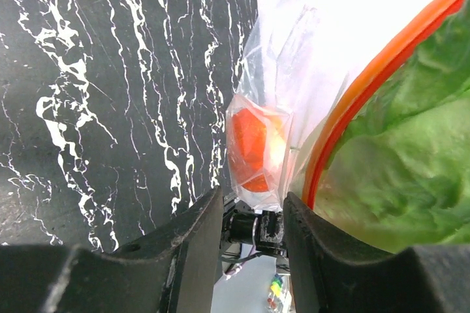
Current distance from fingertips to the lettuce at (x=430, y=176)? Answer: approximately 8.2 centimeters
